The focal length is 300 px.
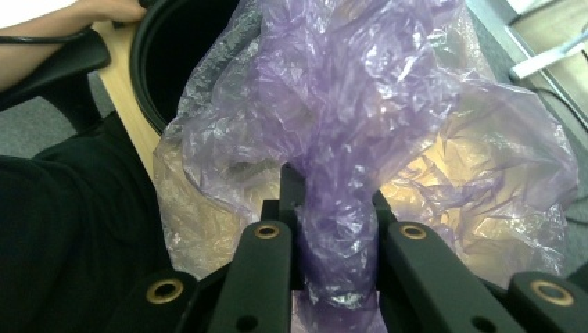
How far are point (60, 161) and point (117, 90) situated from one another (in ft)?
0.53

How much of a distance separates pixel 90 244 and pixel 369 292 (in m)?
0.50

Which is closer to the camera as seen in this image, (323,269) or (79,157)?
(323,269)

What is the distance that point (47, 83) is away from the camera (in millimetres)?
539

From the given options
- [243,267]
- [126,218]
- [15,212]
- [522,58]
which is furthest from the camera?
[522,58]

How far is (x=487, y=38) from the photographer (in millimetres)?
1557

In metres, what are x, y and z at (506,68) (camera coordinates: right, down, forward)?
(1.082, -0.494, 1.516)

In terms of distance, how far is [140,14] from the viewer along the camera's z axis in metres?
0.56

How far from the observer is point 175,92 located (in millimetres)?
383

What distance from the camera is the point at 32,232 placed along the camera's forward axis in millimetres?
389

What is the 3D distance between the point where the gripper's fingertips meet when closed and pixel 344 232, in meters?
0.04

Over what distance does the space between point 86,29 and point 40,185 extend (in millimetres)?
307

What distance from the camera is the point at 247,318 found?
49mm

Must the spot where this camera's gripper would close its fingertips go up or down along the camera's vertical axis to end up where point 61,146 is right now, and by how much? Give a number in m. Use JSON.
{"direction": "up", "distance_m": 0.043}

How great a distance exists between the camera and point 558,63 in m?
1.57

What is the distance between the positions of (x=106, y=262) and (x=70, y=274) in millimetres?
50

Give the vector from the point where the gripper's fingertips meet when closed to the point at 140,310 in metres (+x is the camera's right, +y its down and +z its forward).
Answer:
(-0.035, 0.018, -0.061)

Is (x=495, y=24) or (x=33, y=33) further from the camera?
(x=495, y=24)

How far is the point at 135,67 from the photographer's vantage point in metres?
0.33

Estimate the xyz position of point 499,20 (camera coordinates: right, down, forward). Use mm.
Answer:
(1105, -782, 1601)

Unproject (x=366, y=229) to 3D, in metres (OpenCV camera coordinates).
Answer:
(0.018, 0.015, 0.073)

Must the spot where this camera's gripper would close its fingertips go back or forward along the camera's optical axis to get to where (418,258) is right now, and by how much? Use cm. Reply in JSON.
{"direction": "back", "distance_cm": 5.1}

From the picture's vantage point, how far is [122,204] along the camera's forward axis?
504mm

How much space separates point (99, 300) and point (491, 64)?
1821 millimetres

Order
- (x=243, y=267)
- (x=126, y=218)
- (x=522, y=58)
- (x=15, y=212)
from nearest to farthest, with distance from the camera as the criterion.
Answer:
(x=243, y=267), (x=15, y=212), (x=126, y=218), (x=522, y=58)

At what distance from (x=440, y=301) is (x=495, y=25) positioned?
2.01 metres

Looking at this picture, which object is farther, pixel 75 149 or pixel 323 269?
pixel 75 149
